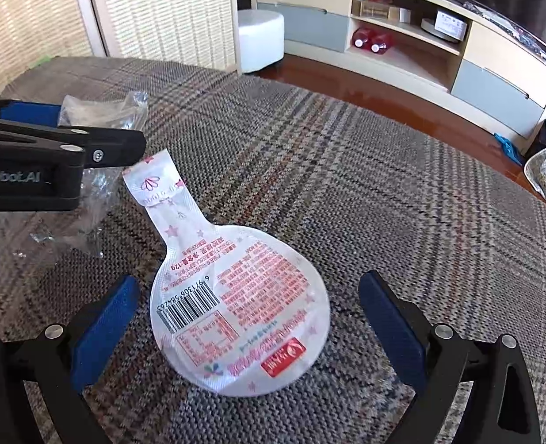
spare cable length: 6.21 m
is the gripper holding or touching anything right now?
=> No, the gripper looks open and isn't holding anything.
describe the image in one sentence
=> A round white item with a narrow tab, a barcode and red print lies on a grey woven fabric surface, with dark gripper fingers at the edges of the view.
Farther one, the point at (133, 78) or the point at pixel (238, 306)?
=> the point at (133, 78)
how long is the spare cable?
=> 6.21 m
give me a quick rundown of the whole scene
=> A grey plaid-like fabric surface fills most of the view, with a flat labelled item on it and some crumpled clear plastic at the left. Dark gripper parts come in from the left and the bottom corners. Behind the fabric there's a reddish-brown floor, a low cabinet with pale and grey-blue panels, and a small red object on its shelf.
How far apart, point to point, are the point at pixel (238, 306) and the point at (258, 63)? No need to be exact.
=> about 42 in
